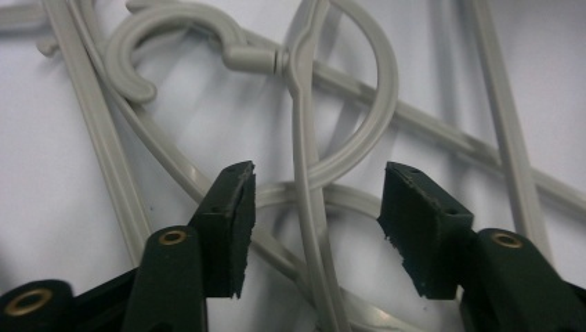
camera range to the spot at x=82, y=53 (inches) = 5.9
camera-to-spot at x=39, y=68 distance (inches) = 6.4
Euclidean distance the spot at x=434, y=287 to the spot at x=216, y=25 (inches) = 6.0
farther from lens, the spot at x=362, y=198 or the spot at x=434, y=287 = spot at x=362, y=198
Euclidean distance the spot at x=362, y=198 to the spot at x=39, y=68 (inches) = 7.3
the spot at x=481, y=186 depth value (inches) = 6.1
depth at the spot at x=216, y=25 (inches) = 6.2
the spot at x=455, y=152 depth (inches) = 6.3
